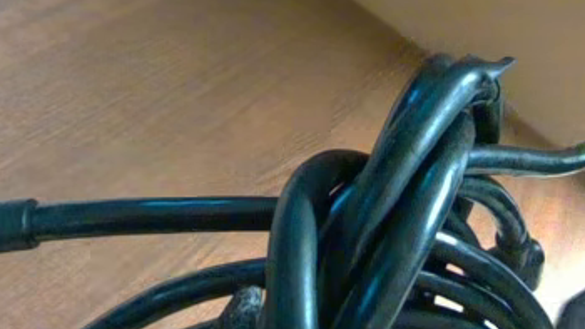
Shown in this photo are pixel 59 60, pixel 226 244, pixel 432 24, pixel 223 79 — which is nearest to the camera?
pixel 226 244

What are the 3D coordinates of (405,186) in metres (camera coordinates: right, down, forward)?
(0.020, 0.004, 0.096)

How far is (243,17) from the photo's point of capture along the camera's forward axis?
0.718 m

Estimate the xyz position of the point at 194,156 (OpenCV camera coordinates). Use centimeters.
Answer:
(-9.7, -0.9, 54.7)

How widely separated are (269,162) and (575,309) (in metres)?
0.449

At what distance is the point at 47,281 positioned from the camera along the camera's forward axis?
0.424m

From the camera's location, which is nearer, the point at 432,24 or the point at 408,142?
the point at 408,142

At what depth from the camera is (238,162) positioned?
56.3 cm

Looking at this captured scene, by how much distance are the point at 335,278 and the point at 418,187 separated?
2.2 centimetres

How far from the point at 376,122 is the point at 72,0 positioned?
1.284 feet

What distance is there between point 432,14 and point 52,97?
54.7 cm

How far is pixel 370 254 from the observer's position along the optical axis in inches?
3.67

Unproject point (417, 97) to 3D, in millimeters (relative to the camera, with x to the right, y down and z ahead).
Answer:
(23, -12, 99)

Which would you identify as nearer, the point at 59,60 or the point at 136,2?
the point at 59,60

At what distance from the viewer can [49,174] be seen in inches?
18.82

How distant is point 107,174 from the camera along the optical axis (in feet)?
1.636

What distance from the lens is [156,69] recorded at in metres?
0.602

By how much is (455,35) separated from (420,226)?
2.528ft

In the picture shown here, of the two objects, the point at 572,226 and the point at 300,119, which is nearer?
the point at 300,119

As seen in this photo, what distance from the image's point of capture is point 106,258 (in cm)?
45.2

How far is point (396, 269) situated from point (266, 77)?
588 millimetres

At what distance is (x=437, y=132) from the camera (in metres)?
0.097

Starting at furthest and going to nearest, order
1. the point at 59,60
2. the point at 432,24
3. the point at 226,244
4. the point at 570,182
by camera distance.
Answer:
1. the point at 432,24
2. the point at 570,182
3. the point at 59,60
4. the point at 226,244
